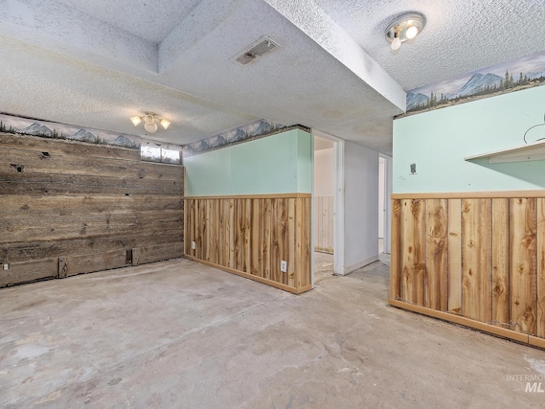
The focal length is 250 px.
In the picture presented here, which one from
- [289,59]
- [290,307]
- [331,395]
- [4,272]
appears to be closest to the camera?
[331,395]

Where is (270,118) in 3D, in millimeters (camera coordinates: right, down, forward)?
(-25, -1019, 2932)

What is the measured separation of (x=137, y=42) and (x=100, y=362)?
7.39 feet

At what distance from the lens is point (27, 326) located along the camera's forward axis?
2151mm

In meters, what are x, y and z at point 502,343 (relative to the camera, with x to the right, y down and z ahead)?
(1.77, 1.07, 1.93)

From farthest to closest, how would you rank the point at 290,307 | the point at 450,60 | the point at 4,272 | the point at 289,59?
the point at 4,272 → the point at 290,307 → the point at 450,60 → the point at 289,59

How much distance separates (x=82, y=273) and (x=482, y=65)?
214 inches

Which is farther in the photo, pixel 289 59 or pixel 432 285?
pixel 432 285

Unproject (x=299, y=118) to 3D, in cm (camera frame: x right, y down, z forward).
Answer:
(31, -100, 289)

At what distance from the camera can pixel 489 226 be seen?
2.08 m

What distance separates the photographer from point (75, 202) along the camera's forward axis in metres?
3.72

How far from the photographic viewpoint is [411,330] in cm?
212

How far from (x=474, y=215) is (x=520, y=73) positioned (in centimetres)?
115

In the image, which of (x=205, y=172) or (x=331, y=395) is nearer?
(x=331, y=395)

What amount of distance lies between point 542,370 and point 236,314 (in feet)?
7.34

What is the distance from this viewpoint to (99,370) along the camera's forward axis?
1.60 metres

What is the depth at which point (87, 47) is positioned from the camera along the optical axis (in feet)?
5.14

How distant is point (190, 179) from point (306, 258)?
289 cm

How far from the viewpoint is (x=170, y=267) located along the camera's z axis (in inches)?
165

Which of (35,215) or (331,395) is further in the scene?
(35,215)

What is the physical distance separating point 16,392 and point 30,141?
11.0 ft

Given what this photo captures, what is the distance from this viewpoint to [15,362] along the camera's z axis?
65.7 inches

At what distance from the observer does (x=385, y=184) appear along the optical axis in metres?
5.45
